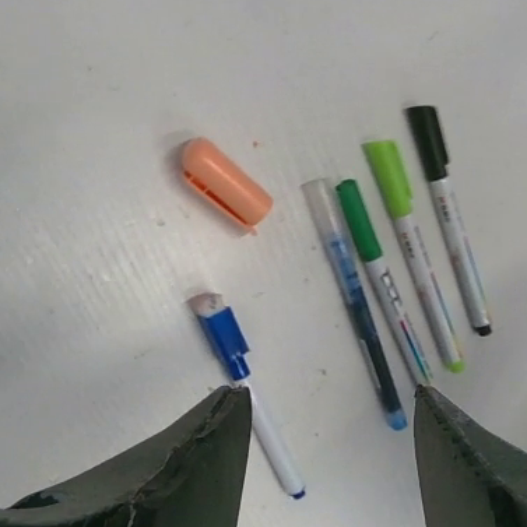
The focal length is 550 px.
If the arm must stay on the far side of the orange cap at (213, 175) from the white pen at (421, 116), which side of the orange cap at (213, 175) should it be on, left or right?
=> Left.
After a 180-degree roll of the camera about its lens axis, is the white pen at (421, 116) pictured to the right or left of the orange cap at (213, 175)?
=> Left.
